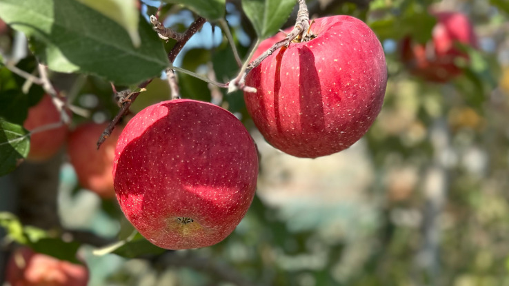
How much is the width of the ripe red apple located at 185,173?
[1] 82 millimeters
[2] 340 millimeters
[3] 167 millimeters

1

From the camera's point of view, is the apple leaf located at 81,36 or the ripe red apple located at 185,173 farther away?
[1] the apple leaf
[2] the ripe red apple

2

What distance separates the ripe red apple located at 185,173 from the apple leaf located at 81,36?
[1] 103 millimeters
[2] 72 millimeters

1

